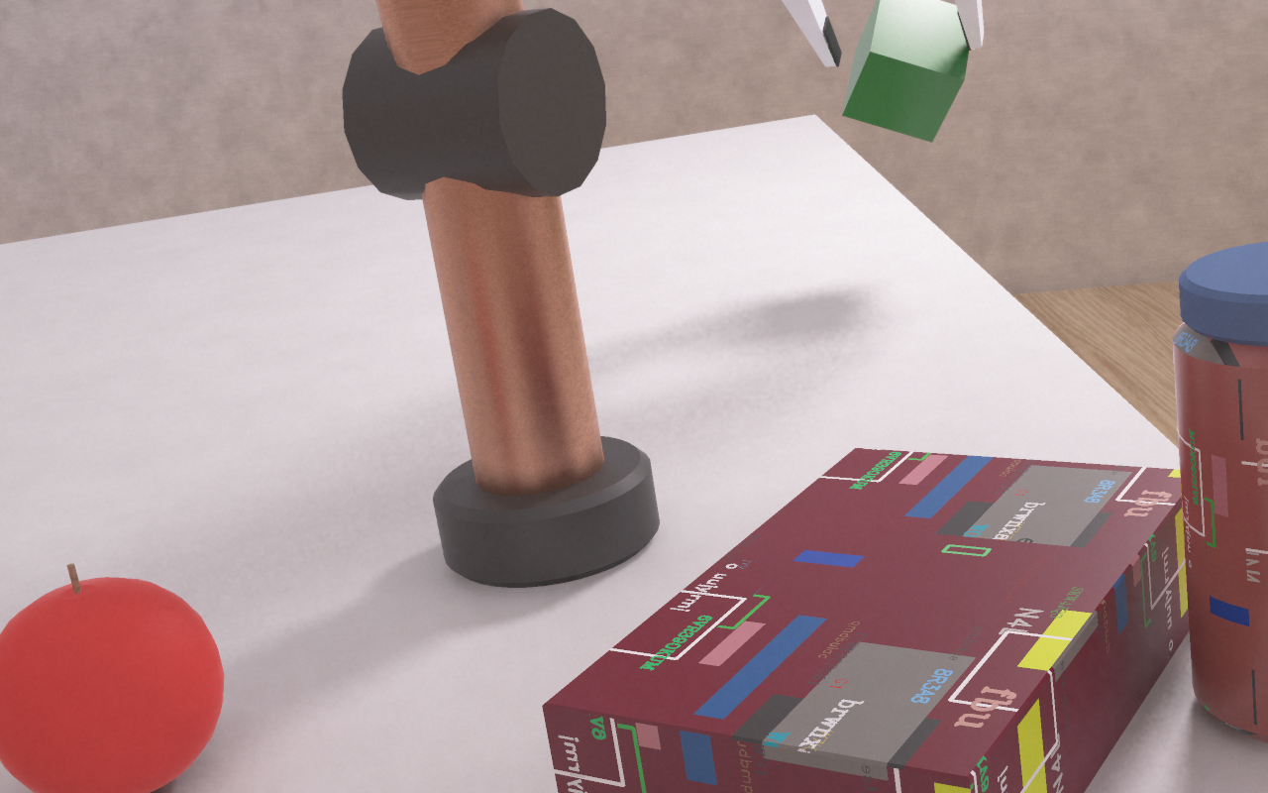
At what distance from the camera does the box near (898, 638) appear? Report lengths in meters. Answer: That's 0.523 m.
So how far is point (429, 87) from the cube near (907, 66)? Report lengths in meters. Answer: Just about 0.422 m.
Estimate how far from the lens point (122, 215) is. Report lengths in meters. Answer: Close to 3.726 m.
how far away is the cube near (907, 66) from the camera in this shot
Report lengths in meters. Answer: The cube near (907, 66) sits about 1.017 m away.
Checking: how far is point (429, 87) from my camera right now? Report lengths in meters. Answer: About 0.677 m.
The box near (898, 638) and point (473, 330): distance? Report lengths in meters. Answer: About 0.260 m.
